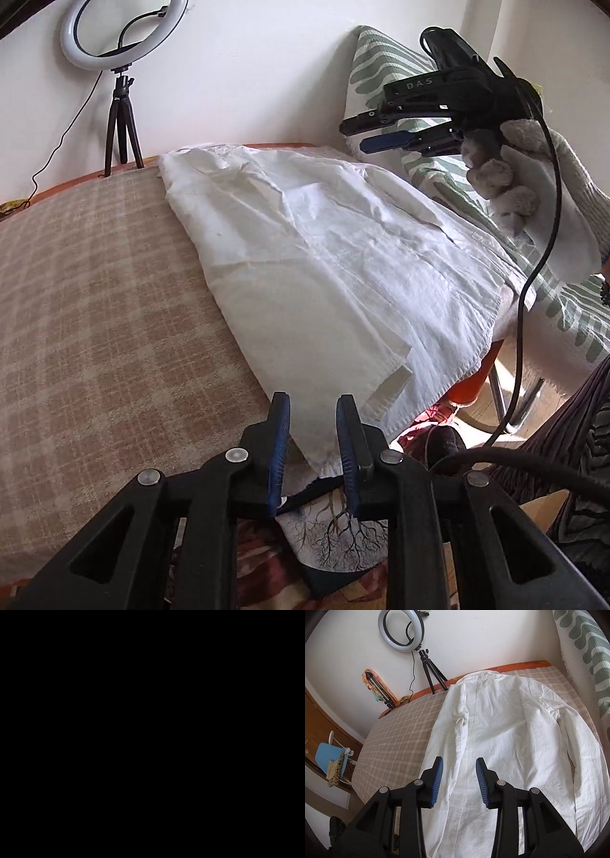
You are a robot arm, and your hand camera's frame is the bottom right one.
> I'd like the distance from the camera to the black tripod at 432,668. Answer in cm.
42.0
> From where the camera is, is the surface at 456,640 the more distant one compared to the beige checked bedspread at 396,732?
no
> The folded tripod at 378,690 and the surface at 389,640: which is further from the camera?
folded tripod at 378,690
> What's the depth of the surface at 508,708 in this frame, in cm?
27.7
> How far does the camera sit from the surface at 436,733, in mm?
314
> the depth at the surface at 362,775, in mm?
441
